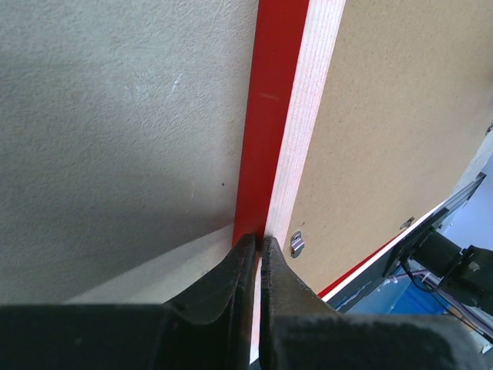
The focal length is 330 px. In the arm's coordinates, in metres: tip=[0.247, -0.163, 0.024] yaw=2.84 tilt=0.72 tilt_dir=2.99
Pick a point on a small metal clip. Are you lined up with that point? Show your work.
Small metal clip: pixel (297, 243)
Going straight down, the gripper lands at: (242, 226)
Error right in the image ≈ 0.040 m
Error up in the image ≈ -0.049 m
Image right, in the arm's axes = (cos(yaw), sin(yaw)) = (cos(2.84), sin(2.84)) = (-0.955, 0.297)
Image up, in the arm's axes = (-sin(yaw), cos(yaw)) = (-0.297, -0.955)
Move = error right × image right + error up × image up = 0.040 × (-0.955, 0.297) + (-0.049) × (-0.297, -0.955) = (-0.024, 0.059) m
Target = tip + move = (0.247, -0.163) + (-0.024, 0.059) = (0.223, -0.104) m
Distance to move = √((-0.024)² + 0.059²) = 0.064 m
Lined up (within 0.02 m)? 0.064 ≥ 0.02, so no
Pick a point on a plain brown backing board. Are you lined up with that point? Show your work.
Plain brown backing board: pixel (431, 54)
Going straight down, the gripper lands at: (242, 226)
Error right in the image ≈ 0.149 m
Error up in the image ≈ 0.043 m
Image right, in the arm's axes = (cos(yaw), sin(yaw)) = (cos(2.84), sin(2.84)) = (-0.955, 0.297)
Image up, in the arm's axes = (-sin(yaw), cos(yaw)) = (-0.297, -0.955)
Move = error right × image right + error up × image up = 0.149 × (-0.955, 0.297) + 0.043 × (-0.297, -0.955) = (-0.155, 0.003) m
Target = tip + move = (0.247, -0.163) + (-0.155, 0.003) = (0.092, -0.160) m
Distance to move = √((-0.155)² + 0.003²) = 0.155 m
Lined up (within 0.02 m)? 0.155 ≥ 0.02, so no
